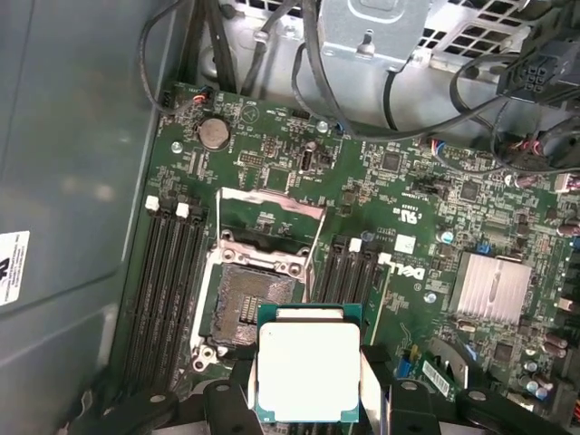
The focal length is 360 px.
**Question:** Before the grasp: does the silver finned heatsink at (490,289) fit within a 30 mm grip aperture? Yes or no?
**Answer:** No.

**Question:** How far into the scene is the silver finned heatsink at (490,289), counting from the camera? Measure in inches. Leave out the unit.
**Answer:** 9.6

